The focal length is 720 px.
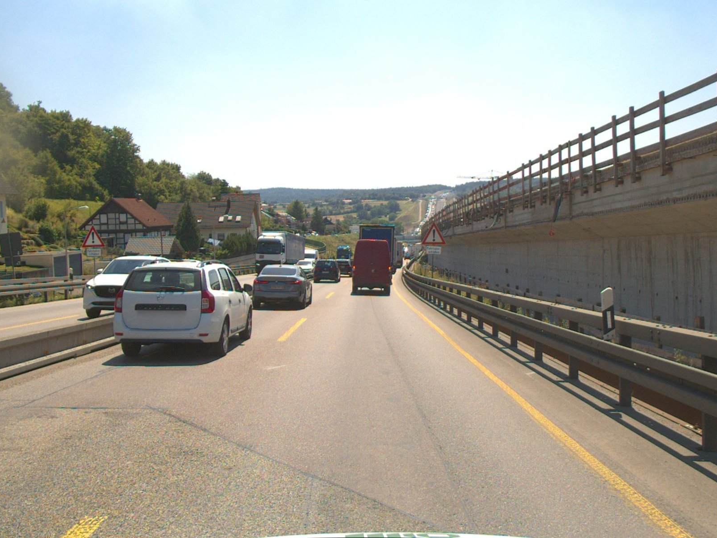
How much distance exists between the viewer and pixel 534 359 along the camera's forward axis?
476 inches

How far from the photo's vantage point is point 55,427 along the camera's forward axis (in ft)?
22.1

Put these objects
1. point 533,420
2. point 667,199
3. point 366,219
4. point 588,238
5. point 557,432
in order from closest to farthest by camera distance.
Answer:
point 557,432
point 533,420
point 667,199
point 588,238
point 366,219

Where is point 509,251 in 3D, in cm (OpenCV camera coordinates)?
(770, -84, 3682)

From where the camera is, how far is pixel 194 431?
261 inches

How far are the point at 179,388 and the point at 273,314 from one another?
1239 cm

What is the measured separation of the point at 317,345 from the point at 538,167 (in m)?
14.3

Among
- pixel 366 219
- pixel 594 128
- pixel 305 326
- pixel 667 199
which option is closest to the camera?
pixel 667 199

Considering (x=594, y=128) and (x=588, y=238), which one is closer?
(x=594, y=128)

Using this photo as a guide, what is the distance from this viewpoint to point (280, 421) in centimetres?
703

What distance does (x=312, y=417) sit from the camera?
7.21 meters

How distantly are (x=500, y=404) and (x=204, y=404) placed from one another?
3254mm

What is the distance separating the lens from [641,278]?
778 inches

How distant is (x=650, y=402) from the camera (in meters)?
8.90

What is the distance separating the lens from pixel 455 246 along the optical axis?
2396 inches

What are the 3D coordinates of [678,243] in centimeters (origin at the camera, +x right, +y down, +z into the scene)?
(774, -59, 1745)

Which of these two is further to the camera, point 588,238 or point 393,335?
point 588,238

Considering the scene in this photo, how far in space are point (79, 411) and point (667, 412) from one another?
648cm

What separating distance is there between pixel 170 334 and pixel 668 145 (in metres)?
11.0

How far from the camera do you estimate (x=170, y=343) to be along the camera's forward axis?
35.2 feet

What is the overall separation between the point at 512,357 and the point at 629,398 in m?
4.12

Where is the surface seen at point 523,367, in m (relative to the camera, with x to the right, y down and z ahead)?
(2.52, 1.43, 11.00)

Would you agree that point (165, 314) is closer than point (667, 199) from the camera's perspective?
Yes
